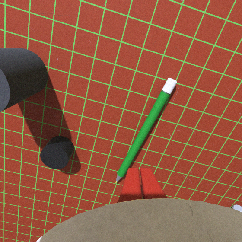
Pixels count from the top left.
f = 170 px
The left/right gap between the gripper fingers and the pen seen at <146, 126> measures 0.01 metres to the right.
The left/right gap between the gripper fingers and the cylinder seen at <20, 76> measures 0.07 metres to the left.
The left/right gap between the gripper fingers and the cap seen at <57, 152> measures 0.07 metres to the left.
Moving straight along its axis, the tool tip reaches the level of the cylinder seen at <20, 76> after 0.01 metres.
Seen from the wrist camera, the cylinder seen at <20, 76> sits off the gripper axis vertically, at 0.06 metres up.
